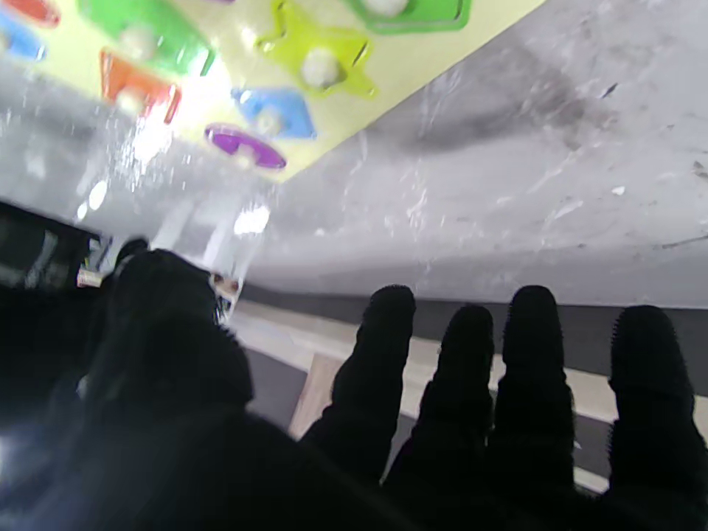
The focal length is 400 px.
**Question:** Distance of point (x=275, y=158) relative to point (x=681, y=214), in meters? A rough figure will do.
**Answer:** approx 0.23 m

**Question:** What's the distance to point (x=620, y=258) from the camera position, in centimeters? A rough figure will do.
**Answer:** Roughly 27 cm from the viewpoint.

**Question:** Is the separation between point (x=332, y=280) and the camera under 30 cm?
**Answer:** nope

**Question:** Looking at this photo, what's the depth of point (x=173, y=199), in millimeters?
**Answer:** About 406 mm.

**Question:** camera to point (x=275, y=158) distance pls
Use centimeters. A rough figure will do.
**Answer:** 25 cm or so.

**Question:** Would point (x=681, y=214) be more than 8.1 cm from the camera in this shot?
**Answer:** yep

